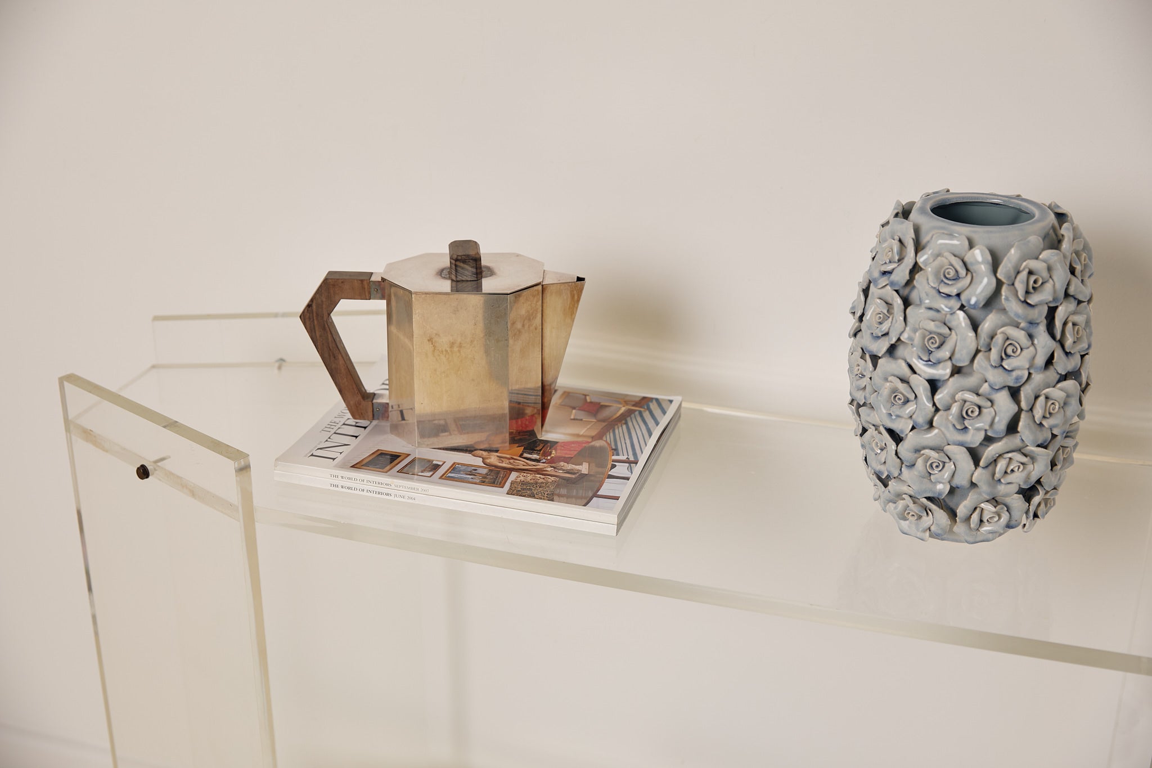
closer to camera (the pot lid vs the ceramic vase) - the ceramic vase
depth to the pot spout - 955 mm
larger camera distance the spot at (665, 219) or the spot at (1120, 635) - the spot at (665, 219)
